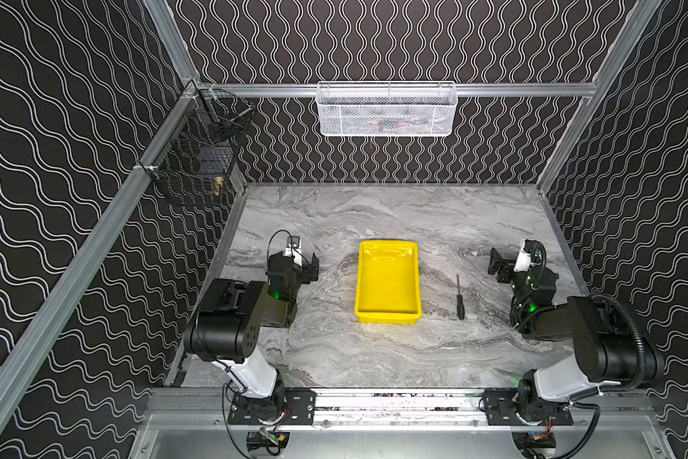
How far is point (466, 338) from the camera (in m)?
0.870
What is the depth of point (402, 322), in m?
0.893
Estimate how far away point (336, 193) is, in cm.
121.0
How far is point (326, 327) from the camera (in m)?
0.888
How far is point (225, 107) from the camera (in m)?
1.017
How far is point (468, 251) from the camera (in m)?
1.048
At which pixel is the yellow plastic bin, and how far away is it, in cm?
(387, 291), 94.5 cm
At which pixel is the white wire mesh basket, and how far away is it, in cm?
(432, 114), 88.1 cm
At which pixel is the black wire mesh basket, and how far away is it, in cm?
(193, 152), 96.1 cm
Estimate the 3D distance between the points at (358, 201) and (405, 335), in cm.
51.5
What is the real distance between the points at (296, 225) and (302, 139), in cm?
30.3
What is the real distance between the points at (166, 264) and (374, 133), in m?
0.674
